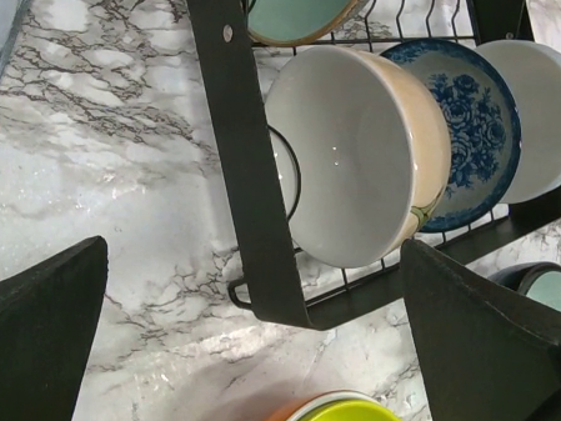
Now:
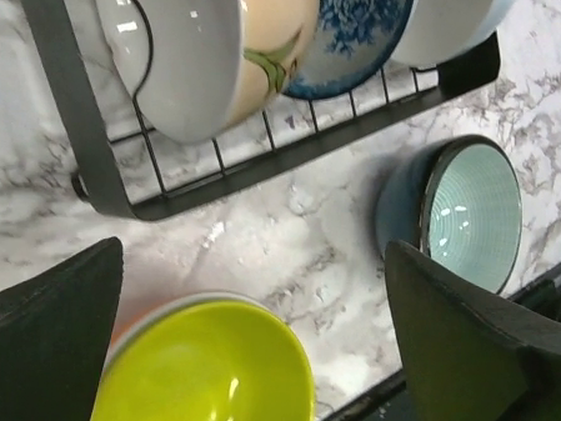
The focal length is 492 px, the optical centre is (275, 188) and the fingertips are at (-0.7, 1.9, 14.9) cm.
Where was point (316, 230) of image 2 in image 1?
[407, 340]
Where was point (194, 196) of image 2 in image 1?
[332, 307]
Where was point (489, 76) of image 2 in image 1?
[557, 212]
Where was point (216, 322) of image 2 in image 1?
out of view
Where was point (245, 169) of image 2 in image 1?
[362, 285]
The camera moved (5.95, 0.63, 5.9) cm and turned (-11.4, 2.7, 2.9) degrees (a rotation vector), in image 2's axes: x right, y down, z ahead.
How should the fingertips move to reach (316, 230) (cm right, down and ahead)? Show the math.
Same point in image 1: (407, 340)
Lens distortion: small
Without the rotation = (407, 340) rotated by (11.4, -2.7, -2.9) degrees = (383, 231)
Parallax in x = 383 - 316 = 67 px
Pixels from centre = 383 - 275 = 108 px
Depth = (focal length * move right - pixels from centre * move ahead) / parallax = (492 * 5.95 - 108 * 5.9) / 67 = (2927.4 - 637.2) / 67 = 2290.2 / 67 = 34.2 cm
Right of the camera = (x - centre x) * depth / focal length = (316 - 275) * 34.2 / 492 = 2.9 cm
Down from the camera = (y - centre y) * depth / focal length = (230 - 188) * 34.2 / 492 = 2.9 cm
Offset = (right, down, depth) - fingertips = (2.9, 2.9, 34.2) - (-0.7, 1.9, 14.9) = (3.6, 1.0, 19.3) cm
If I closed now, would that point be between the fingertips? no
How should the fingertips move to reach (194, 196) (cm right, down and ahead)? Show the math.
Same point in image 1: (332, 307)
Lens distortion: small
Without the rotation = (332, 307) rotated by (11.4, -2.7, -2.9) degrees = (311, 204)
Parallax in x = 311 - 194 = 117 px
Pixels from centre = 311 - 275 = 36 px
Depth = (focal length * move right - pixels from centre * move ahead) / parallax = (492 * 5.95 - 36 * 5.9) / 117 = (2927.4 - 212.4) / 117 = 2715 / 117 = 23.2 cm
Right of the camera = (x - centre x) * depth / focal length = (194 - 275) * 23.2 / 492 = -3.8 cm
Down from the camera = (y - centre y) * depth / focal length = (196 - 188) * 23.2 / 492 = 0.4 cm
Offset = (right, down, depth) - fingertips = (-3.8, 0.4, 23.2) - (-0.7, 1.9, 14.9) = (-3.1, -1.5, 8.3) cm
If I closed now, would that point be between the fingertips? no
